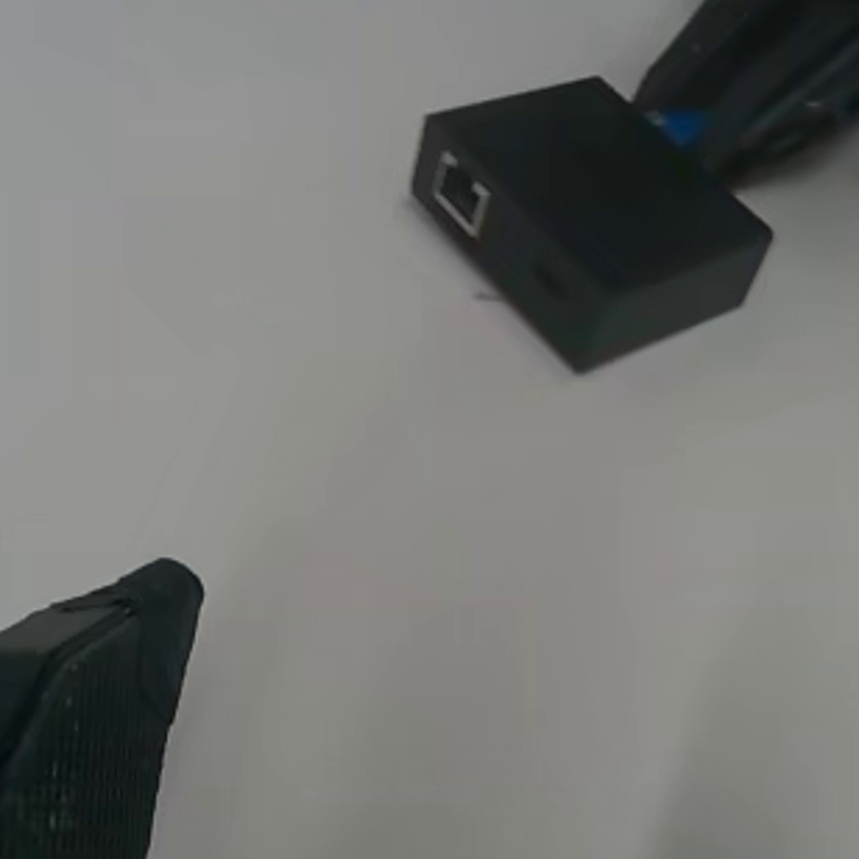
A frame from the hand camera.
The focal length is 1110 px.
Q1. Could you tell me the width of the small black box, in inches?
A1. about 2.4 inches

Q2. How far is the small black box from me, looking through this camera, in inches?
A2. about 7.7 inches

